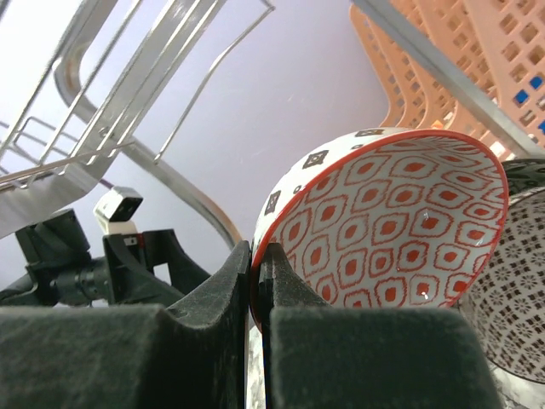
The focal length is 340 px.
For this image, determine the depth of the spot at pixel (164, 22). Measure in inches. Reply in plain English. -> The spot at pixel (164, 22) is at a depth of 8.5 in.
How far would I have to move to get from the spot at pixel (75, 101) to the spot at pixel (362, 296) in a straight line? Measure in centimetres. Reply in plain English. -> As the crow flies, the spot at pixel (75, 101) to the spot at pixel (362, 296) is 23.3 cm.
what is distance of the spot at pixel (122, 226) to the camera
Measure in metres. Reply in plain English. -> From where the picture was taken, the spot at pixel (122, 226) is about 0.439 m away.
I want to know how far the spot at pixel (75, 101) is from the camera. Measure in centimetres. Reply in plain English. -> In this image, the depth of the spot at pixel (75, 101) is roughly 23.7 cm.
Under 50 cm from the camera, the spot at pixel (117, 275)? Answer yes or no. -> yes
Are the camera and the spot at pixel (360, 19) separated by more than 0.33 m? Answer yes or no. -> yes
